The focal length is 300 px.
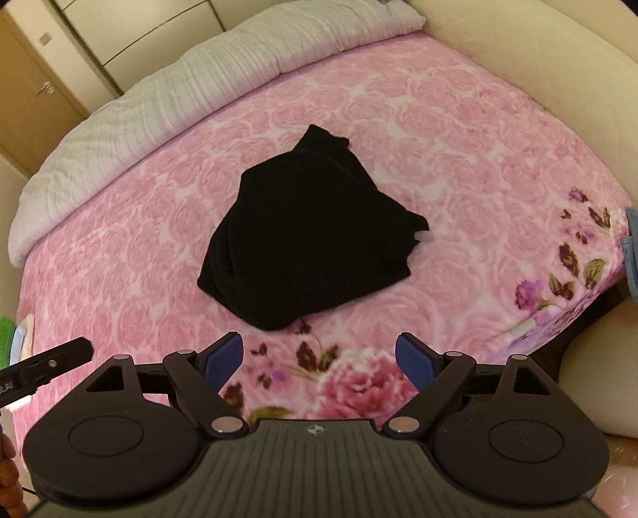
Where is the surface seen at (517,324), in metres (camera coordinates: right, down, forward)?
(0.299, 0.076, 0.370)

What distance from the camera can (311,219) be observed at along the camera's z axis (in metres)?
0.439

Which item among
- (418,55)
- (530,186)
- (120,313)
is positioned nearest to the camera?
(530,186)

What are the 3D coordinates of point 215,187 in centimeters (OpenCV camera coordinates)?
(-23.9, -20.0, 64.9)

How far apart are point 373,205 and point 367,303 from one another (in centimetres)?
14.7

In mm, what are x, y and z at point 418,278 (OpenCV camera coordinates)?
(154, 7, 441)

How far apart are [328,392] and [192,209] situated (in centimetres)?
50.1

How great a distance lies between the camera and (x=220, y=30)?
130.3 centimetres

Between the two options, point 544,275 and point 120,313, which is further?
point 120,313

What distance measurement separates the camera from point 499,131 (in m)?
0.510

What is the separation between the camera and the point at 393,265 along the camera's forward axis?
44.0 centimetres

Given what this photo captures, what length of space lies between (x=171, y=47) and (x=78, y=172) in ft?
3.795

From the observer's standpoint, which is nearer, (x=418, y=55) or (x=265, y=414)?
(x=265, y=414)

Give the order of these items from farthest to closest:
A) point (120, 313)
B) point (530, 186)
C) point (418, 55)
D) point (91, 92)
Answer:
point (91, 92) > point (418, 55) > point (120, 313) > point (530, 186)

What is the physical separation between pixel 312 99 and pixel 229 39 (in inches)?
18.38

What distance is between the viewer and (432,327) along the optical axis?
1.327ft

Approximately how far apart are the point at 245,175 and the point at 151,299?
334mm

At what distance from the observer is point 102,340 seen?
1.853 feet

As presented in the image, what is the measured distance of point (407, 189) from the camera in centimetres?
51.3

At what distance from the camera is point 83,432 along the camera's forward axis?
4.4 centimetres

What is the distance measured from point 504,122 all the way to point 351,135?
14.24 inches

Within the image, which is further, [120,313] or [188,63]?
[188,63]

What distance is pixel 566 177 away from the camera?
1.397ft
